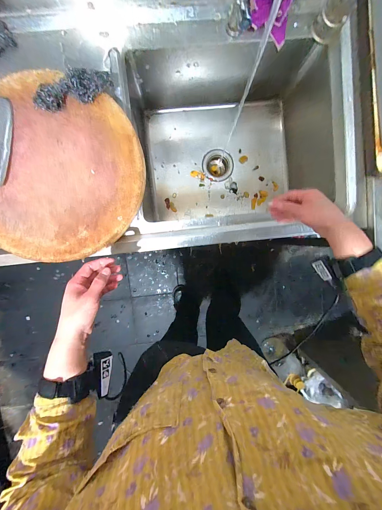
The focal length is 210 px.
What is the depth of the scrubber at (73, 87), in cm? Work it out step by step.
Edge pixels: (33, 99), (112, 80)
Actual size ≈ 17.4 cm
Apparent size = √((112 − 33)² + (99 − 80)²) = 81 px
Distance = focal length × actual size ÷ apparent size = 210 × 17.4 ÷ 81 = 45.1 cm
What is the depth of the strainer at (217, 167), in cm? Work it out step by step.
Edge pixels: (217, 148), (217, 181)
Actual size ≈ 12.6 cm
Apparent size = 181 − 148 = 33 px
Distance = focal length × actual size ÷ apparent size = 210 × 12.6 ÷ 33 = 80.2 cm
